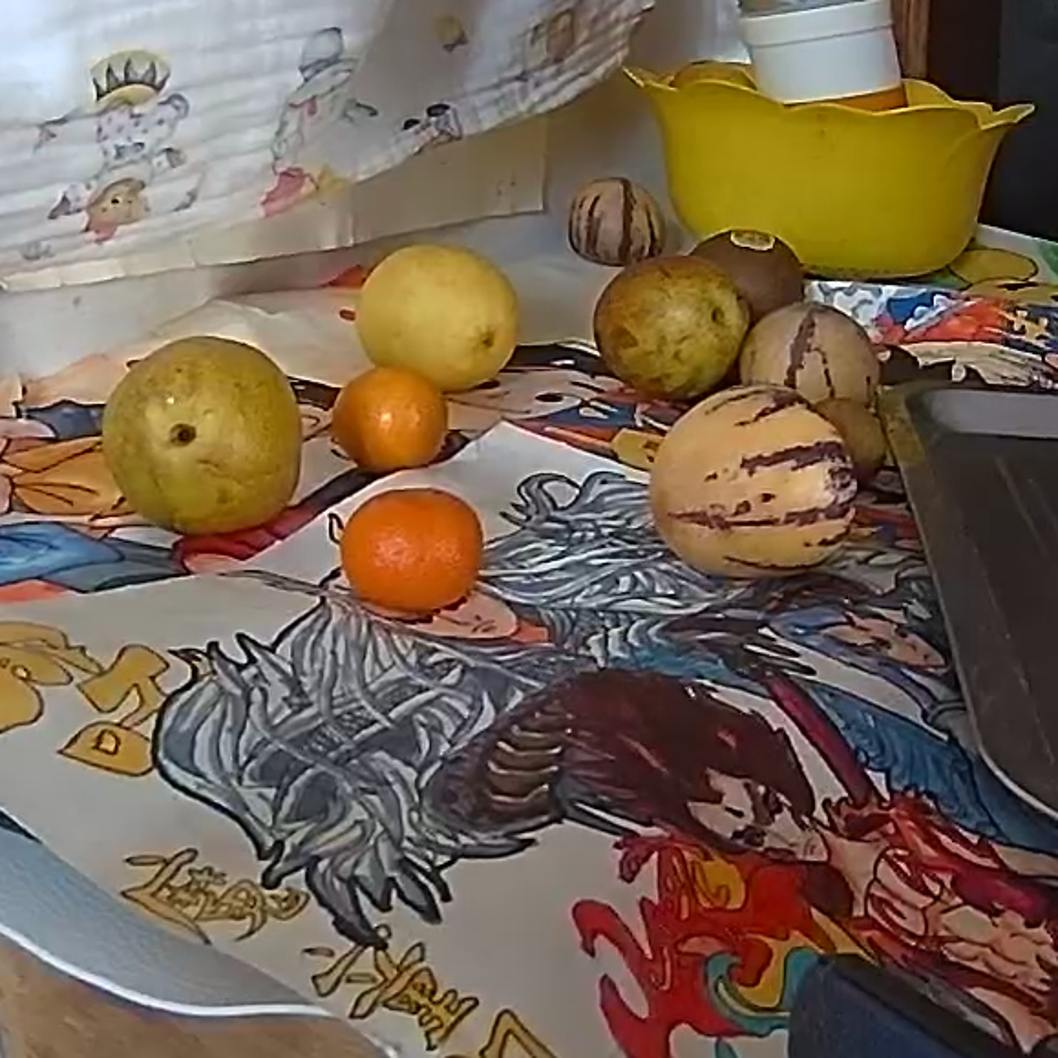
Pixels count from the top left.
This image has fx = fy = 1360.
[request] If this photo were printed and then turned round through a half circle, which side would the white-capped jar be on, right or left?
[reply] left
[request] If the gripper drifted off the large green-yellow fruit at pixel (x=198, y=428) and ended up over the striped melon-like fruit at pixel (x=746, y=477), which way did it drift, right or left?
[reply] right
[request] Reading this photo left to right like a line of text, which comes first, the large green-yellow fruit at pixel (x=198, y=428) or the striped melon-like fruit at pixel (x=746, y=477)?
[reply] the large green-yellow fruit
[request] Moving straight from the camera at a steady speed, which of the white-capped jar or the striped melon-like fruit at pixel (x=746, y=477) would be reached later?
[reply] the white-capped jar
